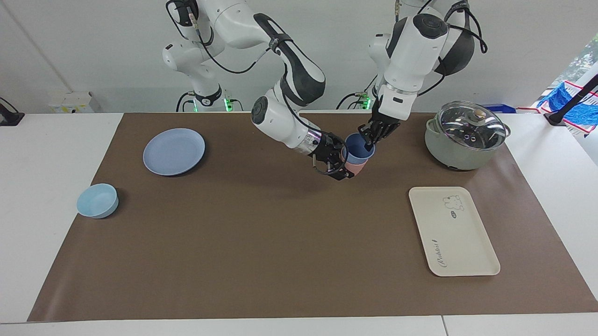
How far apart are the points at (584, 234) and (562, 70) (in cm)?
152.8
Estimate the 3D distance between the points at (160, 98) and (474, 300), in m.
2.00
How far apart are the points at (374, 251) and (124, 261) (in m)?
0.76
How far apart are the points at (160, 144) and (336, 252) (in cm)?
77.7
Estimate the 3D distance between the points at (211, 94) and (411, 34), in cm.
93.7
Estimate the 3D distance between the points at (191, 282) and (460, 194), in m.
0.93
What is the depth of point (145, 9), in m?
1.47
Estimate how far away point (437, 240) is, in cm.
91.4
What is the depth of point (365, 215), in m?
0.97
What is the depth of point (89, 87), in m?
1.83
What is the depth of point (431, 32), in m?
0.53
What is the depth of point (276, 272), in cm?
85.4
